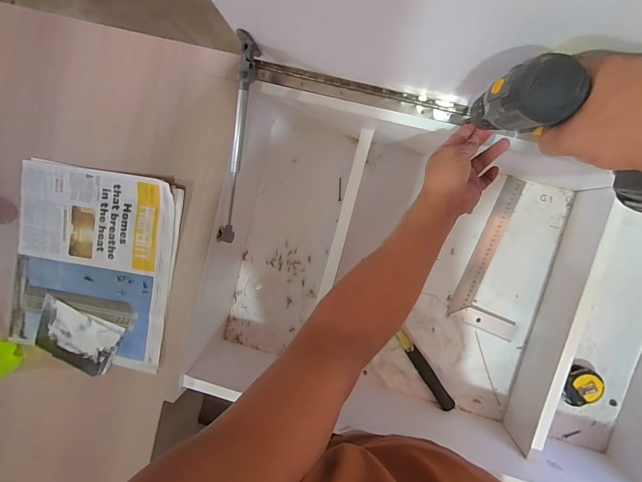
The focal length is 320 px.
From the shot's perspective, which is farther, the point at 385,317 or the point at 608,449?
the point at 608,449

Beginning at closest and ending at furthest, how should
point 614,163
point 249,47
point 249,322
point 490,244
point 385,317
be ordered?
point 614,163 → point 385,317 → point 249,47 → point 490,244 → point 249,322

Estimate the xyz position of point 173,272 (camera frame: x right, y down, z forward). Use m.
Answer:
(-0.236, 0.051, 0.517)

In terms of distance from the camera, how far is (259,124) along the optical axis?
0.646 m

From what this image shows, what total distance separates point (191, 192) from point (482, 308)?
58.5 centimetres

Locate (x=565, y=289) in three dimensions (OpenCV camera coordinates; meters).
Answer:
(0.478, 0.094, 0.629)

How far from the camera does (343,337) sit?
336 millimetres

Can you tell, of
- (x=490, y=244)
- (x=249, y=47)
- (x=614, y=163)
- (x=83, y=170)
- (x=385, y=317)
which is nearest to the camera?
(x=614, y=163)

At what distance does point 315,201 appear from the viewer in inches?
26.60

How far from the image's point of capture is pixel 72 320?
1.789 feet

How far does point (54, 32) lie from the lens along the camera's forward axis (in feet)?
1.662

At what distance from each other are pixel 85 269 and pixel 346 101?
50.4cm

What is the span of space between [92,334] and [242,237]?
1.003 feet

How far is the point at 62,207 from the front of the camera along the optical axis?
0.522 meters

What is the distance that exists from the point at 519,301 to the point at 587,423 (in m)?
0.282

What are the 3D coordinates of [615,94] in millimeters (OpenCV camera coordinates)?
(215, -107, 235)

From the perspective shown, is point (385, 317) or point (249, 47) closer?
point (385, 317)

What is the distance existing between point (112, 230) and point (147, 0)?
1198 millimetres

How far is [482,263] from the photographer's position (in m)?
0.640

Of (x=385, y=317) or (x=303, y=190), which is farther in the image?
(x=303, y=190)

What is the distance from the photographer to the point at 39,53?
1.697 feet

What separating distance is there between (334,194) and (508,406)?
1.832ft

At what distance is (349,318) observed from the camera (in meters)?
0.343
